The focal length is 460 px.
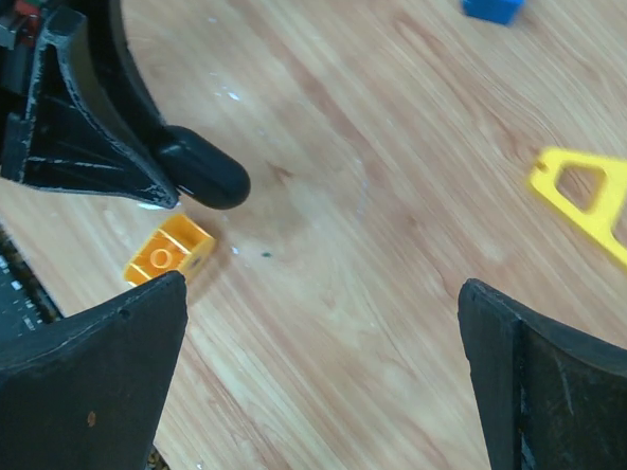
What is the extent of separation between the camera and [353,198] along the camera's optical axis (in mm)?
357

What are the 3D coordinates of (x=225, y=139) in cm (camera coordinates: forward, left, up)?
(37.0, 7.0, 7.7)

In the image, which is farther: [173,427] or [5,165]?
[173,427]

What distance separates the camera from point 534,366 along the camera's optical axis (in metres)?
0.087

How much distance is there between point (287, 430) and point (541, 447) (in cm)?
28.6

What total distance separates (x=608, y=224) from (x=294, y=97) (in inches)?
10.25

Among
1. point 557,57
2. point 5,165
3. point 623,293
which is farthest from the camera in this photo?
point 557,57

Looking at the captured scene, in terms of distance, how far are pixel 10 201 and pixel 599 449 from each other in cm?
42.8

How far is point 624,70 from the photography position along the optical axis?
13.79 inches

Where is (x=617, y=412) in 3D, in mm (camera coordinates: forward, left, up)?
(60, -42, -24)

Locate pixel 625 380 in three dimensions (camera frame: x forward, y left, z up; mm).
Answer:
(58, -42, -20)

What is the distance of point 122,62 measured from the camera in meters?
0.235

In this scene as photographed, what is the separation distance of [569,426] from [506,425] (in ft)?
0.102

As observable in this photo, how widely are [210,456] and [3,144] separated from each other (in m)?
0.254

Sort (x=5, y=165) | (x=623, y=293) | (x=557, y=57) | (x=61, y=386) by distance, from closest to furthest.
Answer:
(x=61, y=386), (x=5, y=165), (x=623, y=293), (x=557, y=57)

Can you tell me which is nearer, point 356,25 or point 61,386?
point 61,386

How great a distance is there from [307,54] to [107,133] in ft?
0.668

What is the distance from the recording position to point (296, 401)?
0.345m

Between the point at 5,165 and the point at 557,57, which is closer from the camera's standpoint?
the point at 5,165

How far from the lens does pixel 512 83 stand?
35.6 cm

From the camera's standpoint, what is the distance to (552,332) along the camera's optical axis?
0.090 meters

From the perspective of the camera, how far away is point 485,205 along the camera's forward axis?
1.142ft

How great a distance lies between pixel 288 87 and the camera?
370 mm
